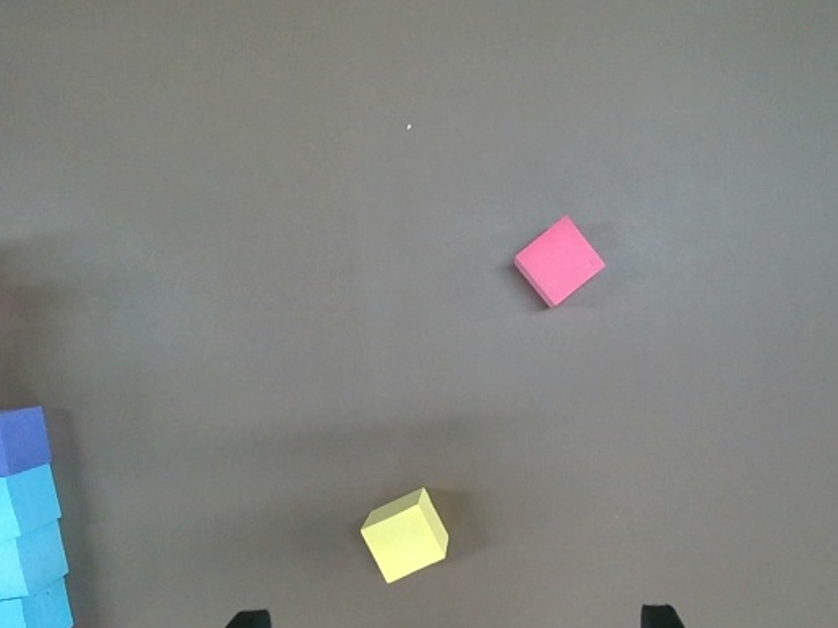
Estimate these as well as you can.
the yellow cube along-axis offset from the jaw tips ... 0.423 m
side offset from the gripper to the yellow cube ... left: 0.076 m
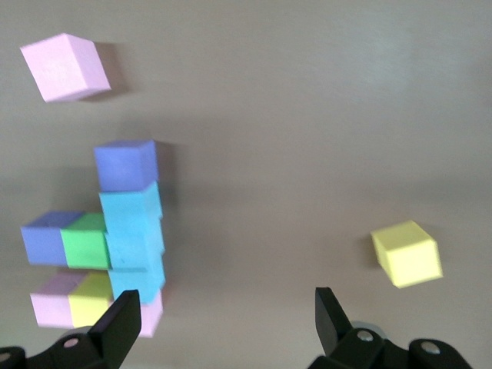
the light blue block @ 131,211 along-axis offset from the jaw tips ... 0.240 m
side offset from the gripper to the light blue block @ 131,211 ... left: 0.145 m
